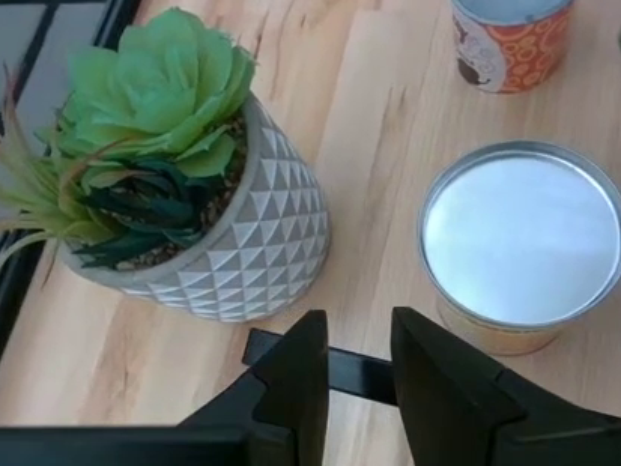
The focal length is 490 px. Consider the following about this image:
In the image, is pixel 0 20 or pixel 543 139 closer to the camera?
pixel 543 139

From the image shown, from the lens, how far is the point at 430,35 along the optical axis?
0.375 metres

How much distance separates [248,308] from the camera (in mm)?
305

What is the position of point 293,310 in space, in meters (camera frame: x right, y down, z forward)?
(-0.011, 0.054, 0.336)

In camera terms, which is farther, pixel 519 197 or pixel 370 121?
pixel 370 121

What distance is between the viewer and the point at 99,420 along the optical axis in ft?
1.159

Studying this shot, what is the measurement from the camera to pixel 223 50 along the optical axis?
0.228 metres

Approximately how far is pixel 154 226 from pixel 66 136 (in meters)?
0.059

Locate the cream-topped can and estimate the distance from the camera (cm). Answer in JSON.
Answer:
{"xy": [522, 241], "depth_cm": 16.7}

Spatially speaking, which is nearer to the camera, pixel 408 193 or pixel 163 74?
pixel 163 74

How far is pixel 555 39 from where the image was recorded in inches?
10.70

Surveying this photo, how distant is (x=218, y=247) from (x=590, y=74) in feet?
0.890

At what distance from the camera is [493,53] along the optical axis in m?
0.270

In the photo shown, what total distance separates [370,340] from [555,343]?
0.357 feet

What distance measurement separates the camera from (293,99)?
395 millimetres

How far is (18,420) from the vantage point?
0.374 meters

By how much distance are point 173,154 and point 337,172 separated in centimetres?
16.7

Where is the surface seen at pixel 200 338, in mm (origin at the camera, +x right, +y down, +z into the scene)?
(-79, 77, 350)
